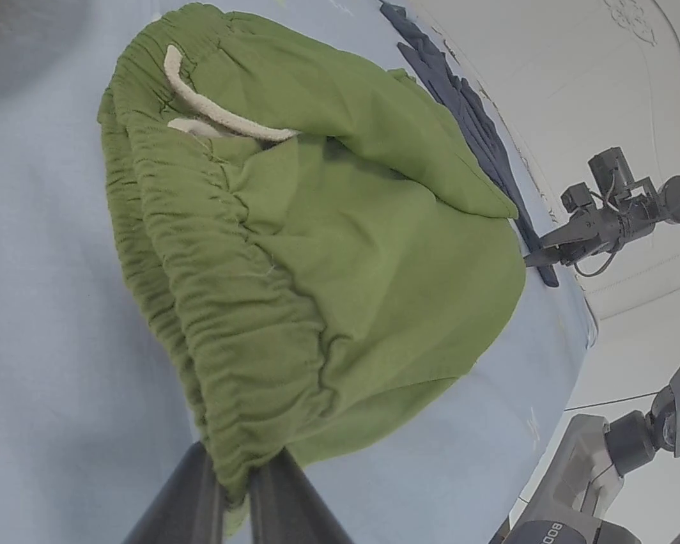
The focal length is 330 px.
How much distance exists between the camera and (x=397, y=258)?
168mm

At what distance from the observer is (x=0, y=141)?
8.0cm

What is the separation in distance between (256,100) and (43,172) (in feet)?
0.330

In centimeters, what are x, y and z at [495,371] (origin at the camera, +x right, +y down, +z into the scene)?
(14.5, 8.8, 29.5)

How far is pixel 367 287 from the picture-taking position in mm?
142

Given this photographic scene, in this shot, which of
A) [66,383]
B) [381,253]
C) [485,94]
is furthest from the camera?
[485,94]

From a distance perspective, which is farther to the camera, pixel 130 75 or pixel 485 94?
pixel 485 94

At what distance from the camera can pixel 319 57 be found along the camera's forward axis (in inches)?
6.46

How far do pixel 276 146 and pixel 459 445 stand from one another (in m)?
0.222

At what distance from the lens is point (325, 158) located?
174mm

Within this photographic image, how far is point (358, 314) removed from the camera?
0.134 m

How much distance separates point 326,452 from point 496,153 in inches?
28.87

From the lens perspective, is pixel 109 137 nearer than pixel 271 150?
Yes

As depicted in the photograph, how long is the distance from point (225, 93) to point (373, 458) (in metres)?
0.191

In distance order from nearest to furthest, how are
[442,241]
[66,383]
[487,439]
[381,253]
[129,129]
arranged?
[66,383], [129,129], [381,253], [442,241], [487,439]

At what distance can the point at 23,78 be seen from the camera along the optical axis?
9.2cm

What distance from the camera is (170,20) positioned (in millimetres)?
117

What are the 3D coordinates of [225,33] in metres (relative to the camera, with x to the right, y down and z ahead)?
(-0.050, -0.121, 0.137)

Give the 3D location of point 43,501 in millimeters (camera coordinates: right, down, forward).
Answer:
(-82, 71, 58)

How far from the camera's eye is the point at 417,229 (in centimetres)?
18.9

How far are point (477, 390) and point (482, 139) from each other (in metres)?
0.560

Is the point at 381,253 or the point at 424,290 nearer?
the point at 381,253

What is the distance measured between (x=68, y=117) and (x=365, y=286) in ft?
0.500
